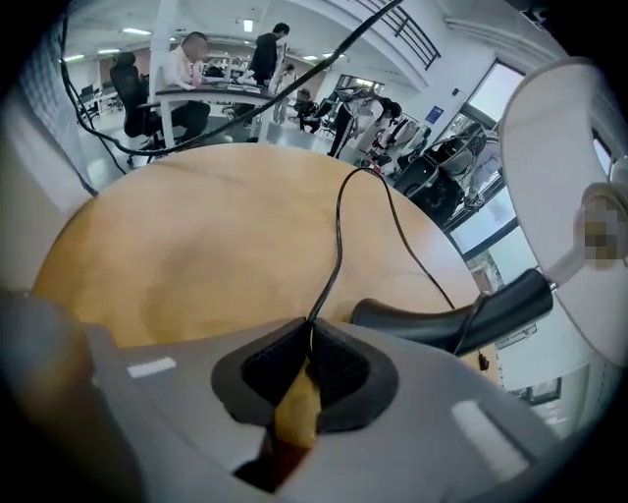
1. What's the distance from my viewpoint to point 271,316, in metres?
0.103 metres
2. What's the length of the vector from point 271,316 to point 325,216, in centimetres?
13.6 centimetres
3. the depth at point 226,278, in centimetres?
10.5 centimetres
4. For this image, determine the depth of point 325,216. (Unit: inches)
7.5 inches
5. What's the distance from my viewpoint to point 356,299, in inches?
5.5 inches
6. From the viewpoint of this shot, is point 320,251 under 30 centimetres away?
yes
